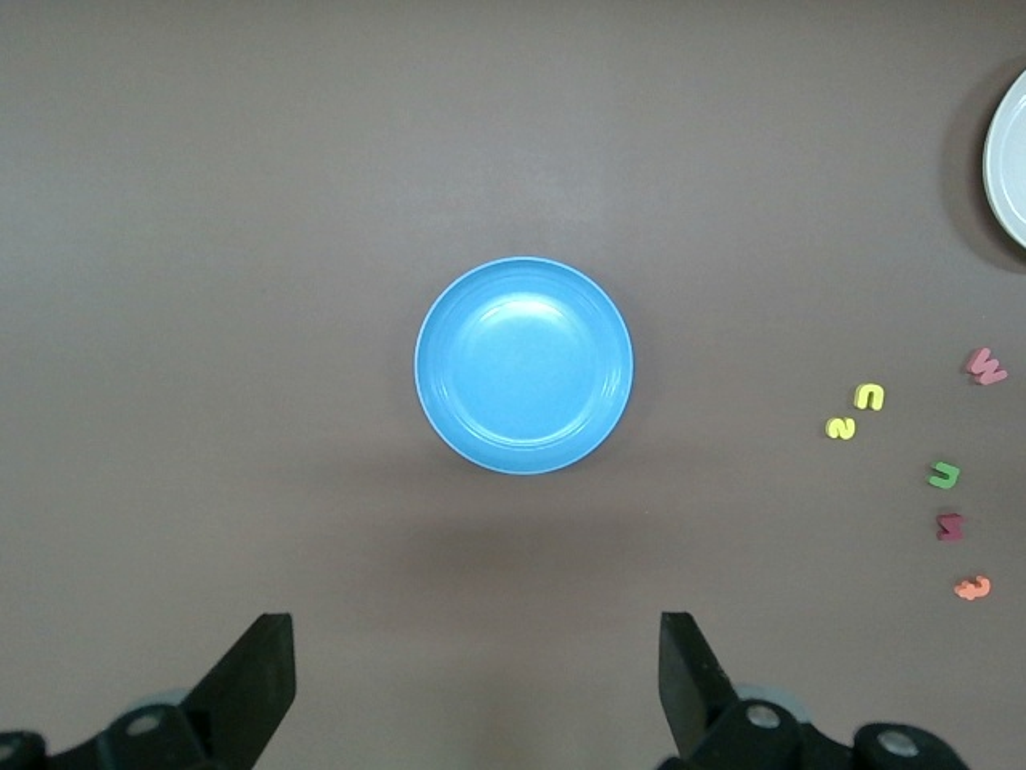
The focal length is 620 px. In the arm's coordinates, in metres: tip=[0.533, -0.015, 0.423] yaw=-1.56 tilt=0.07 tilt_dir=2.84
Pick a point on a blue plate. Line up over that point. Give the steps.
Blue plate: pixel (521, 360)
Where the gripper would land: (517, 387)
Gap right in the image ≈ 0.005 m
Gap up in the image ≈ 0.025 m
Image right, in the arm's axes = (cos(yaw), sin(yaw)) = (cos(-1.56), sin(-1.56)) = (0.011, -1.000)
Image up, in the arm's axes = (-sin(yaw), cos(yaw)) = (1.000, 0.011)
Move = gap right · image right + gap up · image up = 0.005 · (0.011, -1.000) + 0.025 · (1.000, 0.011) = (0.025, -0.005) m
Target = tip + move = (0.533, -0.015) + (0.025, -0.005) = (0.558, -0.020) m
Length of the move = √(0.025² + (-0.005)²) = 0.025 m
Lined up before the move (within 0.02 m)? 0.025 ≥ 0.02, so no
